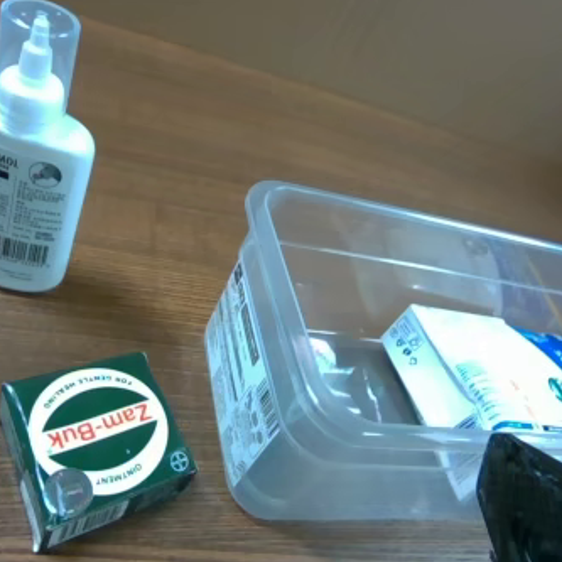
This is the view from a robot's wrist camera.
Horizontal move in the image needed to bring the container at (331, 453) to the box at (103, 461): left.
The bottle sits, compared with the container at (331, 453), to the left in the photo.
the on-screen vertical direction for getting the container at (331, 453) to the bottle is up
